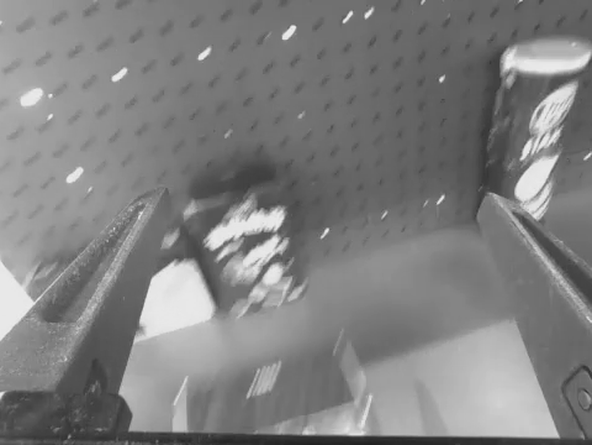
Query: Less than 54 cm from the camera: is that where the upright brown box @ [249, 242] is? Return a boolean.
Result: true
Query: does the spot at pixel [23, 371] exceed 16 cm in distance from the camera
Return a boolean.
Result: false
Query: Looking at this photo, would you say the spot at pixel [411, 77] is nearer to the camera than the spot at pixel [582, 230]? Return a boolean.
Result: true
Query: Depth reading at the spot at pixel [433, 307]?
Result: ~41 cm
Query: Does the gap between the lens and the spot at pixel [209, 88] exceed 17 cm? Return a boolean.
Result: true
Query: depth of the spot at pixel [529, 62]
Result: ~38 cm
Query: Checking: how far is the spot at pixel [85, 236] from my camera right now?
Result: ~39 cm
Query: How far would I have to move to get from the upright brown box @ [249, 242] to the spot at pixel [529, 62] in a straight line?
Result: ~30 cm
